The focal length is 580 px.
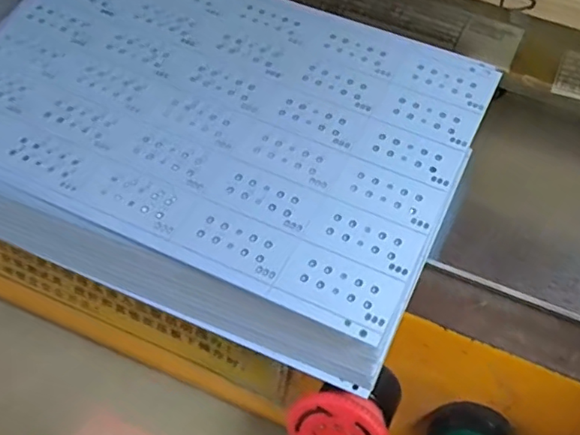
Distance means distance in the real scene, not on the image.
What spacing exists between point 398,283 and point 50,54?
0.139m

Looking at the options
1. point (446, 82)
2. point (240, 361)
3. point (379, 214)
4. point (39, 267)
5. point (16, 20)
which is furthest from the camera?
point (39, 267)

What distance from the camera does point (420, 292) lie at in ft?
0.644

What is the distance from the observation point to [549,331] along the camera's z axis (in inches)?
7.27

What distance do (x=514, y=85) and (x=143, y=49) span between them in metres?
0.145

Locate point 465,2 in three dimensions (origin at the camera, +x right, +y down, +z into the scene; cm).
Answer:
(7.6, -9.2, 24.1)

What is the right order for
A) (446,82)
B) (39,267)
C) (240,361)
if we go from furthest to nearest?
(39,267), (240,361), (446,82)

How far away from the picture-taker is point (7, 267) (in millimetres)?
278

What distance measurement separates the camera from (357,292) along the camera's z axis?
0.157m

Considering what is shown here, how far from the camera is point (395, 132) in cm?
18.3

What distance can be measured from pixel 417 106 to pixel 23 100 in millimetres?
125

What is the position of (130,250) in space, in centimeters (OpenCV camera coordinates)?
(-4.7, 1.0, 18.5)

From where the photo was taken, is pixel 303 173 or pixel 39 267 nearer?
pixel 303 173

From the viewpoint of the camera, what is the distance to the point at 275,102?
0.192 meters

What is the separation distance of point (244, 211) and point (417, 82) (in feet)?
0.240

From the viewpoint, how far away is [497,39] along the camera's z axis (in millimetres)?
241

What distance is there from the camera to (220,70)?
0.201m

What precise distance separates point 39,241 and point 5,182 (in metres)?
0.026

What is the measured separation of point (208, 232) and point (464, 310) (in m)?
0.089

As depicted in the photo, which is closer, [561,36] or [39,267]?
[561,36]

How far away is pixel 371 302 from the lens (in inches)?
6.12

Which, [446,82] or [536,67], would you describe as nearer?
[446,82]

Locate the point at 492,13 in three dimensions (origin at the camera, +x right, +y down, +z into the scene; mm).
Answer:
(89, -89, 244)
